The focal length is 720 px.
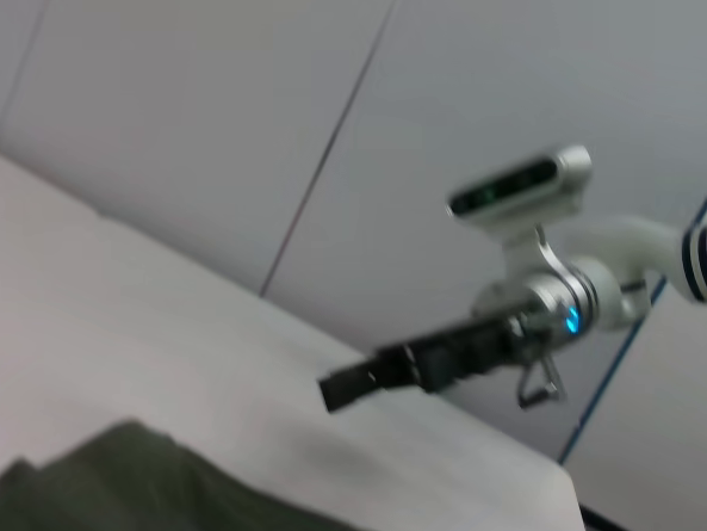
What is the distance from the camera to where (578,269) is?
1.743 feet

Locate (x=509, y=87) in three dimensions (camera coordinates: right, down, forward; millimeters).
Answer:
(170, -194, 799)

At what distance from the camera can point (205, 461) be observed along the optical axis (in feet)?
1.400

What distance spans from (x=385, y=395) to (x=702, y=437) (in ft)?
7.817

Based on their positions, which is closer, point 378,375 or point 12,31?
point 378,375

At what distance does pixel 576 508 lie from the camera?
672 millimetres

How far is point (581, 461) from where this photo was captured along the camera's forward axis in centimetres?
277.6

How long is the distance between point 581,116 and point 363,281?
30.1 centimetres

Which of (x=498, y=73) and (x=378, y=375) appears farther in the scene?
(x=498, y=73)

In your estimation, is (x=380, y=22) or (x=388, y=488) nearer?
(x=388, y=488)

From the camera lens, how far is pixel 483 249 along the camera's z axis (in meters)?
0.827

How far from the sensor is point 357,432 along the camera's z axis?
0.601m

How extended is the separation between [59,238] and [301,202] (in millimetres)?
274

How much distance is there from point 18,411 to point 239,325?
0.315m

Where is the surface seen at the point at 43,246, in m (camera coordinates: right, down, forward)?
(-0.285, -0.018, 0.668)

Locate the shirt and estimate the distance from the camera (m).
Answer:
(148, 493), 0.375 m

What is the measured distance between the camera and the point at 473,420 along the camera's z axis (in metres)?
0.771

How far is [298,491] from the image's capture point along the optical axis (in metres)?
0.468
